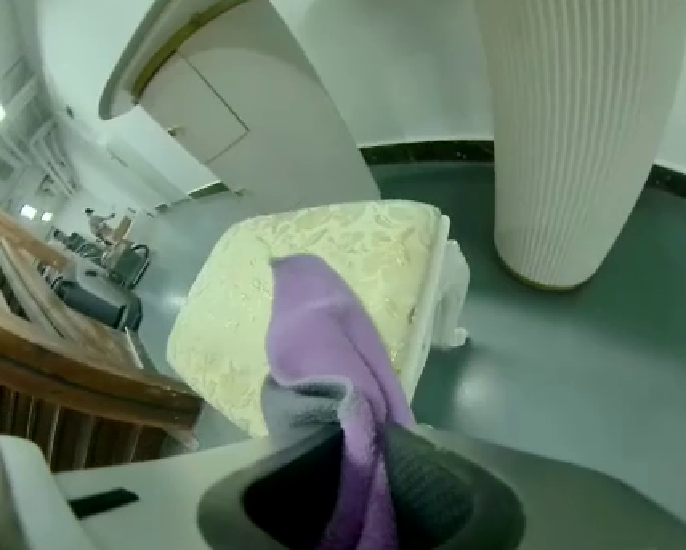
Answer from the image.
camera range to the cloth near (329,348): 12.2 cm
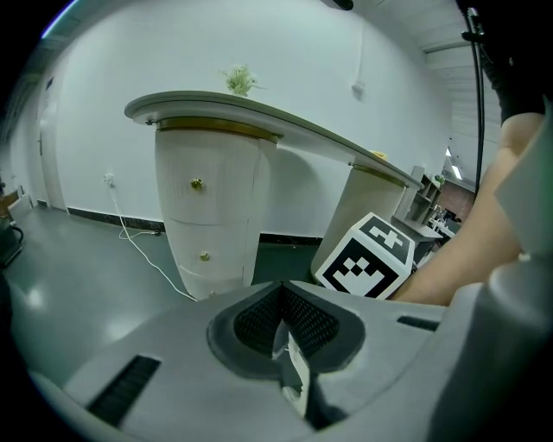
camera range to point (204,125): 20.4 cm
